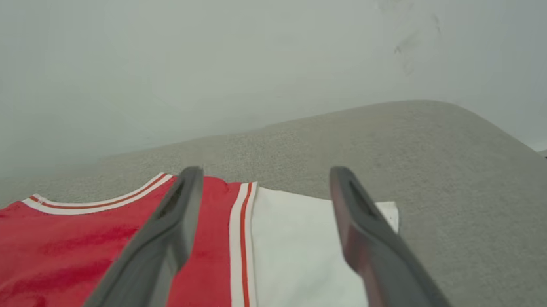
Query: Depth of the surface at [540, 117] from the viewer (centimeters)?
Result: Roughly 67.8 centimeters
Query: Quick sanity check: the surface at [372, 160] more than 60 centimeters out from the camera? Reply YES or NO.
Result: NO
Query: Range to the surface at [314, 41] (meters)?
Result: Roughly 0.525 meters
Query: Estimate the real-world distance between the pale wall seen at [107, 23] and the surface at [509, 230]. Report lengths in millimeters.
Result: Roughly 538 millimeters
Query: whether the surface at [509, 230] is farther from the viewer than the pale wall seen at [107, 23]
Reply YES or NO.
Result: NO
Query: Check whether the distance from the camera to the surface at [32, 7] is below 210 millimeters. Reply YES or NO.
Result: NO
